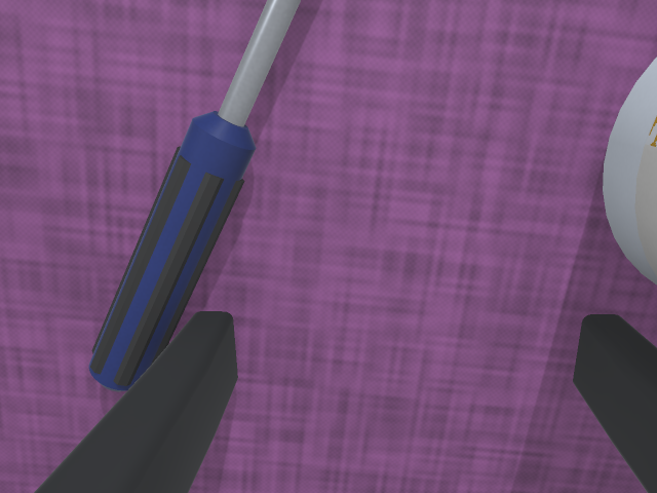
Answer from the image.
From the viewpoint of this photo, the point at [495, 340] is 13.0 cm away.
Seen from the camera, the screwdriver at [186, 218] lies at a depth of 10.9 cm.
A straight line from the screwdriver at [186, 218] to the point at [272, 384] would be 5.1 cm long.
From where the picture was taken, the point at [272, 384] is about 13.7 cm away.
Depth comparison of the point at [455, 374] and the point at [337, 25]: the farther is the point at [455, 374].
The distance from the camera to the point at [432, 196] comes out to 11.9 cm.
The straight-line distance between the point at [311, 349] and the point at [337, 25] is 7.4 cm.
